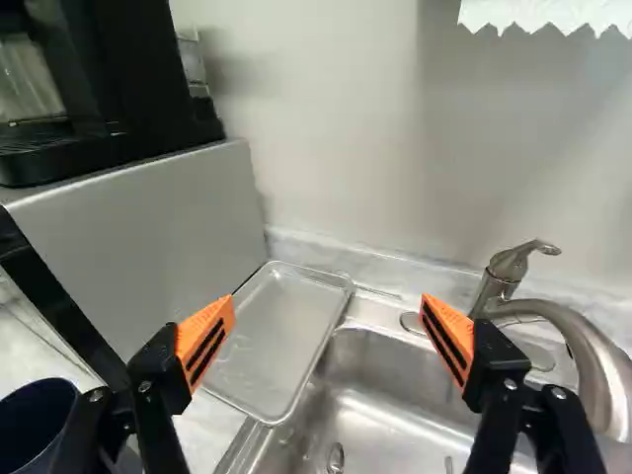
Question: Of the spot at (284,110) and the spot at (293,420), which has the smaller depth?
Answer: the spot at (293,420)

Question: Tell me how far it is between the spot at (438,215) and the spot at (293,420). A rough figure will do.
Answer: 44 cm

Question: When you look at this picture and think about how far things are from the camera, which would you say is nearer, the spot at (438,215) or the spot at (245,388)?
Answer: the spot at (245,388)

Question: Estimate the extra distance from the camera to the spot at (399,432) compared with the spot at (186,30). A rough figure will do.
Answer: 12 cm

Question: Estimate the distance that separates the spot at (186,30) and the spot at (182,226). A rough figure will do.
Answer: 31 cm

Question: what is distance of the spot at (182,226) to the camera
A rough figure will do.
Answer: 36 cm

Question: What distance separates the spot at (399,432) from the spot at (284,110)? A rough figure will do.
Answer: 69 cm

